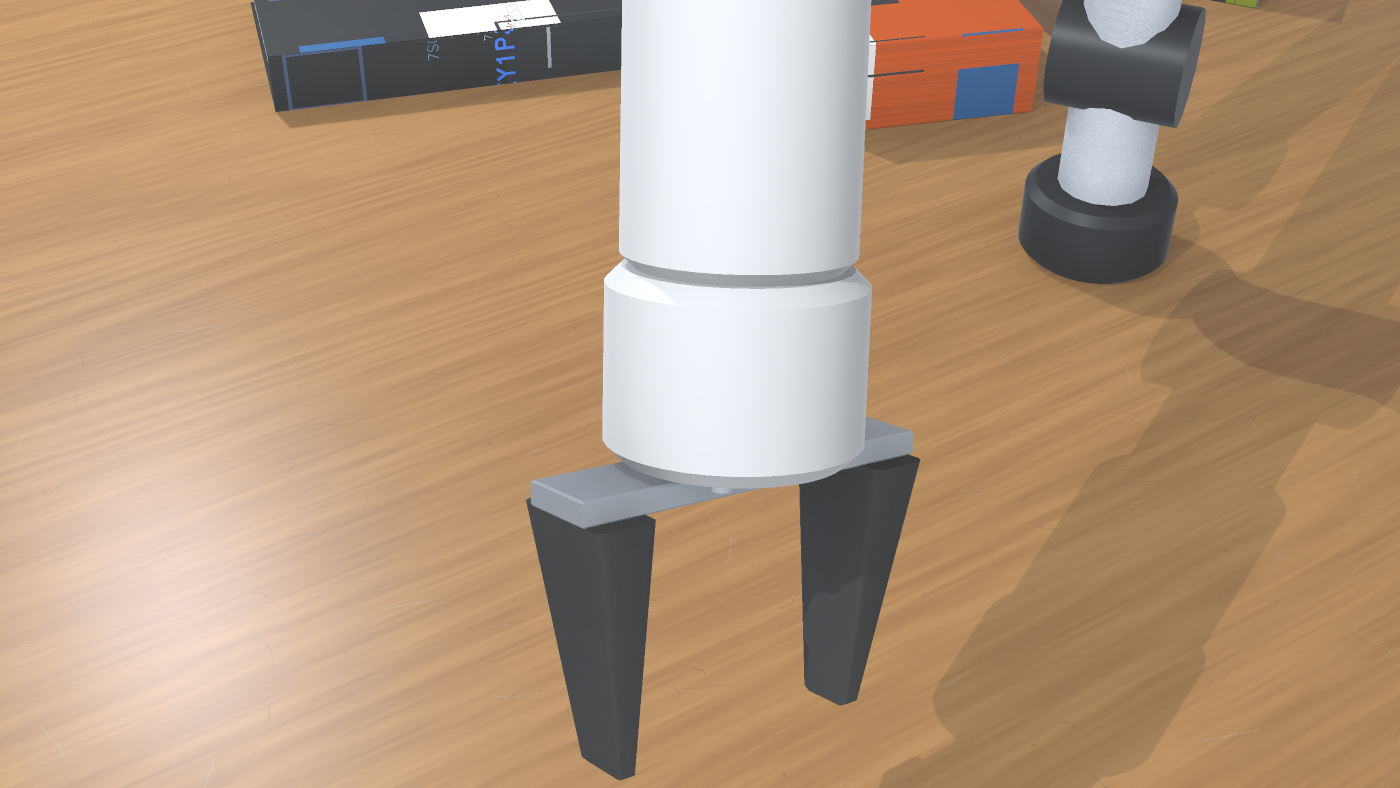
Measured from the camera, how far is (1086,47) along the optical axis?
768mm

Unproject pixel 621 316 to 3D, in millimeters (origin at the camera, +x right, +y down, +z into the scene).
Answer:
(-17, -17, 389)

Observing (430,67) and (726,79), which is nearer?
(726,79)

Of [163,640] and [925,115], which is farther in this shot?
[925,115]

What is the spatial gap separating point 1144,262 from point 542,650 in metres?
0.348

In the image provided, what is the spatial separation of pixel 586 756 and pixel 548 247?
0.457m

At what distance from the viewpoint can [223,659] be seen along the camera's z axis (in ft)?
2.059

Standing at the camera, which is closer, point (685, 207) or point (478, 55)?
point (685, 207)

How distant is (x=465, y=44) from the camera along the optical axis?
3.115 feet

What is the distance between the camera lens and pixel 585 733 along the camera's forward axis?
408 mm

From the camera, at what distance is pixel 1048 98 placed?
793mm

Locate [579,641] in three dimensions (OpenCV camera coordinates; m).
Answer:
(-0.026, 0.054, 0.396)

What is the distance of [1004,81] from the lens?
3.074ft

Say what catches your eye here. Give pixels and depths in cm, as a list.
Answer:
- book (427,45): 94.3 cm

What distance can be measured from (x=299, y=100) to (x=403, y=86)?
0.178ft

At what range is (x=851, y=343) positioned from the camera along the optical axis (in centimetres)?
38.9

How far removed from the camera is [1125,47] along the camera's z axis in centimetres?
76.3

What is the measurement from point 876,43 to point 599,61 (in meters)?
0.160
